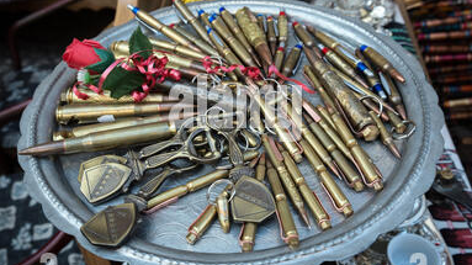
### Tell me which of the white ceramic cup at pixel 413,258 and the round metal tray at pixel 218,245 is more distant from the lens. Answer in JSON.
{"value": "white ceramic cup"}

